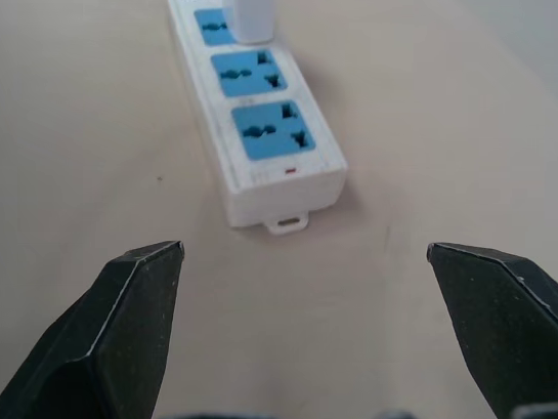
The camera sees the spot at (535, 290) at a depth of 6.8 centimeters.
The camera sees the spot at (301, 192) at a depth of 19.5 centimeters.
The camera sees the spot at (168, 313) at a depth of 9.0 centimeters.
